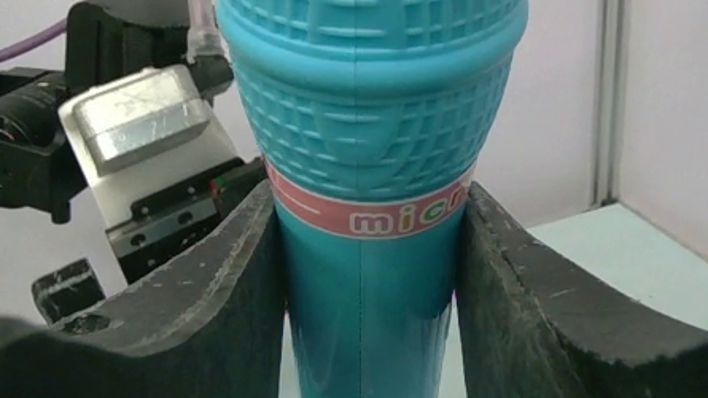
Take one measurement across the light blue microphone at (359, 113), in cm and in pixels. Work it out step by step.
Physical size ≈ 3.6 cm
Edges: (245, 113), (497, 113)
Apparent size = 497 − 245 = 252 px
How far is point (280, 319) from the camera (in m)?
0.124
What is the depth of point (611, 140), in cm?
100.9
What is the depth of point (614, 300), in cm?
8.2
